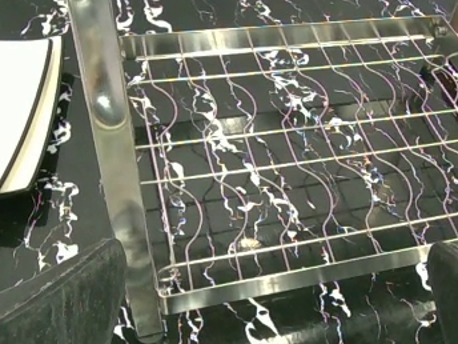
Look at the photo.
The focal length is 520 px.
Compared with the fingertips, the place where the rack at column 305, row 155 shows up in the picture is higher.
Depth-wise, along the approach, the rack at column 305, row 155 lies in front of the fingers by 29.5 cm.
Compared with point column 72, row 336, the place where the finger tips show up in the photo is higher.
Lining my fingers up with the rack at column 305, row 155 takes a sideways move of 1.8 cm to the right.
